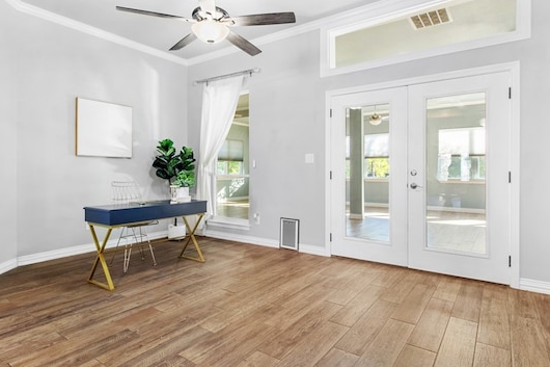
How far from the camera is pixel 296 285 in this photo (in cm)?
302

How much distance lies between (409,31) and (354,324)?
3.24 m

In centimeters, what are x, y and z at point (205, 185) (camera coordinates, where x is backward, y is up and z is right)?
(-513, -3, -114)

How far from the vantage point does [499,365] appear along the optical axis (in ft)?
5.83

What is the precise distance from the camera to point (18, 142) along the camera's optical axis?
357 centimetres

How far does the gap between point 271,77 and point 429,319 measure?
3528 mm

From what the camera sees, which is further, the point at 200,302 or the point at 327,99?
the point at 327,99

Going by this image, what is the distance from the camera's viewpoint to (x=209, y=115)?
5.12m

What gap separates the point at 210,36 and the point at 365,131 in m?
2.07

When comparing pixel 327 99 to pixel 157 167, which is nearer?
pixel 327 99

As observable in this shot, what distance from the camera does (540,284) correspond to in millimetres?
2840

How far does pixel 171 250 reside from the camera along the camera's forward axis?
4.41 meters

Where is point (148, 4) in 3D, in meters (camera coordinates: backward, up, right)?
(-3.58, 2.07, -1.46)

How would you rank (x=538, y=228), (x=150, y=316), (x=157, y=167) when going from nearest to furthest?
(x=150, y=316)
(x=538, y=228)
(x=157, y=167)

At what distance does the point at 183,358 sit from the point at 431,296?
211 centimetres

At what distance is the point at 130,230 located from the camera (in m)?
4.65

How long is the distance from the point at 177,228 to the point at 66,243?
4.76 ft

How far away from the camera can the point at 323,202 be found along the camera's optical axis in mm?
4055

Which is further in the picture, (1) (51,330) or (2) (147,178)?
(2) (147,178)

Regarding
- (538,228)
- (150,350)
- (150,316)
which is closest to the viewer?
(150,350)

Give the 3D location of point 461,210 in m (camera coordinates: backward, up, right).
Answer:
(-3.22, -0.28, 1.91)

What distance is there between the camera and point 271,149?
4.52m

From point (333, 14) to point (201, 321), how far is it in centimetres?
370
